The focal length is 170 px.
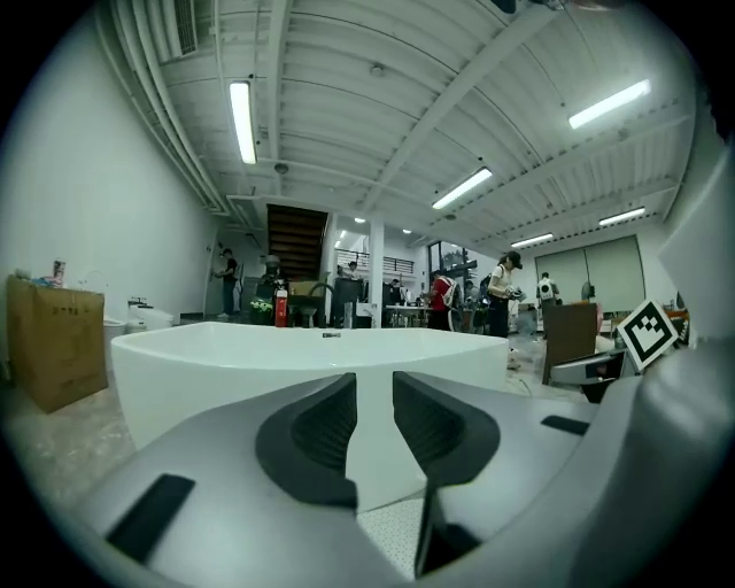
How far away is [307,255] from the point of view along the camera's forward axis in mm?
4245

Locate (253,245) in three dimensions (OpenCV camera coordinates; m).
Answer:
(-2.956, -1.192, 3.865)

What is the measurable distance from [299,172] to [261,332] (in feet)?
9.117

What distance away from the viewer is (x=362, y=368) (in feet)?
1.278

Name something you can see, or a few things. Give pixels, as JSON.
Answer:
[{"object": "tub", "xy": [230, 361]}, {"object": "mat", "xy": [391, 534]}]

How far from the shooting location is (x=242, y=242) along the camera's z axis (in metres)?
3.697

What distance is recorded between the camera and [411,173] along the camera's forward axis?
97.20 inches

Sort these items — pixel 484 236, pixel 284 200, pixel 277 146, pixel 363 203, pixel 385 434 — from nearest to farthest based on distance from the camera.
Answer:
1. pixel 385 434
2. pixel 277 146
3. pixel 284 200
4. pixel 363 203
5. pixel 484 236

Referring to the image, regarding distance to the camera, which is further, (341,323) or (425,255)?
(425,255)

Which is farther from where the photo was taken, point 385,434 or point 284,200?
point 284,200

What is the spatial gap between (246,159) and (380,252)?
8.939 feet

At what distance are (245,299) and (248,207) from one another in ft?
6.522

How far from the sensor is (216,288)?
11.020 ft

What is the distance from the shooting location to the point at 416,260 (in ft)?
17.621

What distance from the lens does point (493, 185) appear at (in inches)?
93.47

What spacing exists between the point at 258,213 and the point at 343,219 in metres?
1.909

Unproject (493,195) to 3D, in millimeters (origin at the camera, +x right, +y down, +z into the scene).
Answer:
(2314, -1808, 2614)

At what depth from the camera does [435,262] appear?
5.186m
